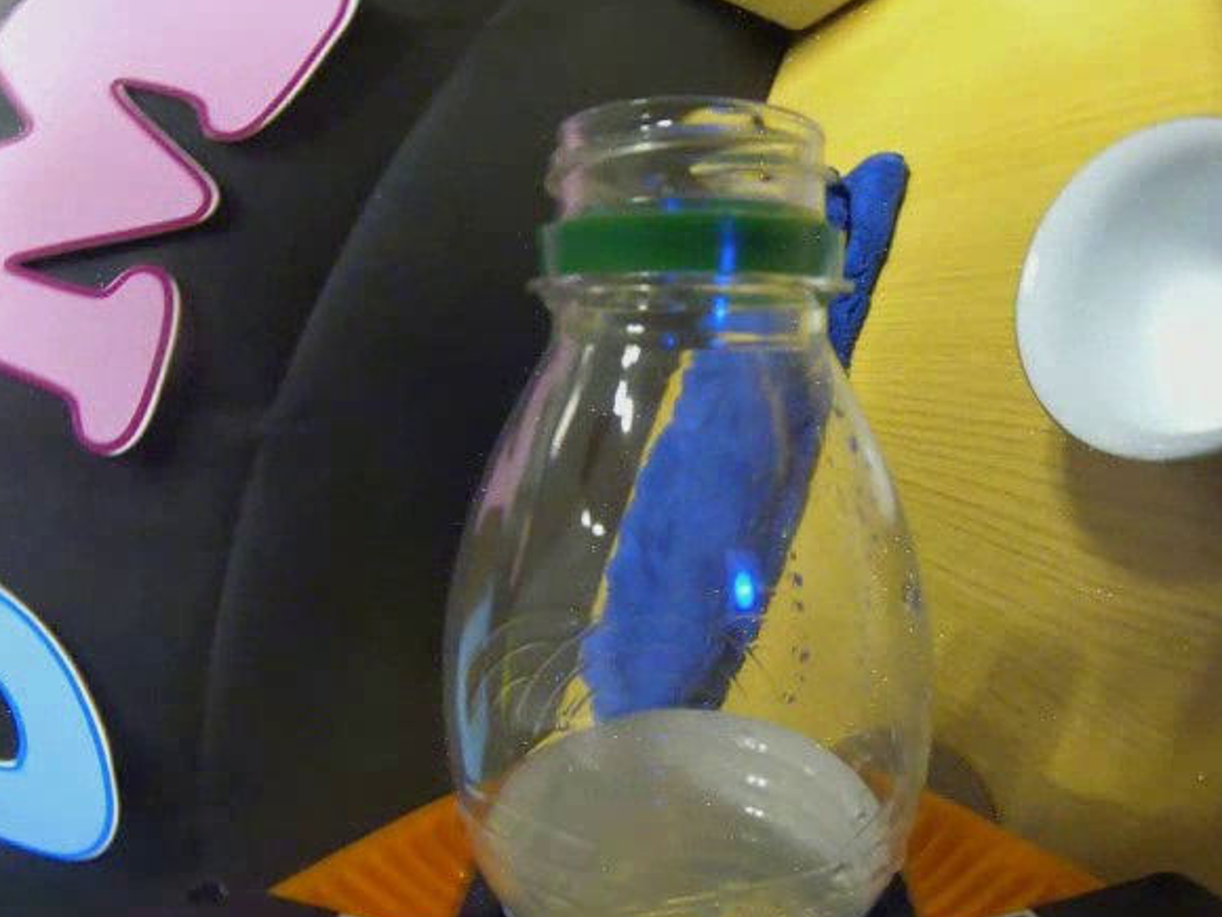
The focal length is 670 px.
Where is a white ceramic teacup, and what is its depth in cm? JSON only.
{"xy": [1197, 275], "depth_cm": 12.3}
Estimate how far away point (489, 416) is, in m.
0.407
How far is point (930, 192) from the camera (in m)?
0.243
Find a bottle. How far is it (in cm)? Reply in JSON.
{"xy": [681, 627], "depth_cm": 6.8}
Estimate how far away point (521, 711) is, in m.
0.072
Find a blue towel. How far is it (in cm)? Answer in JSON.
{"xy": [711, 521], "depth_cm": 6.8}
